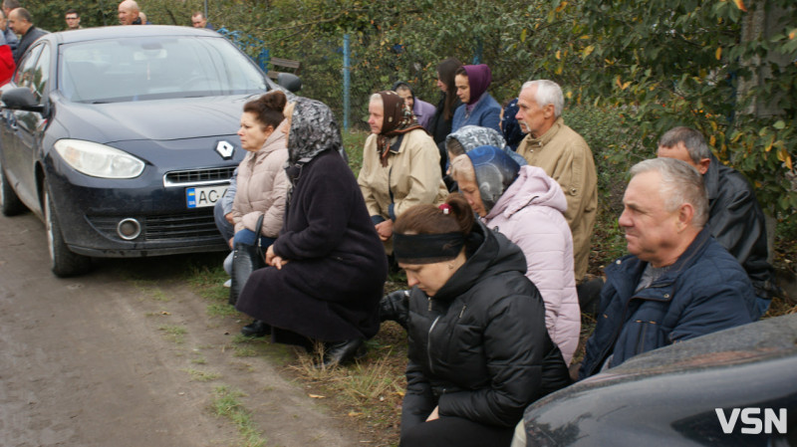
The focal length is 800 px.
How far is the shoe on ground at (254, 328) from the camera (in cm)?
523.0
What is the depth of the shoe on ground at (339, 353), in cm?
467.6
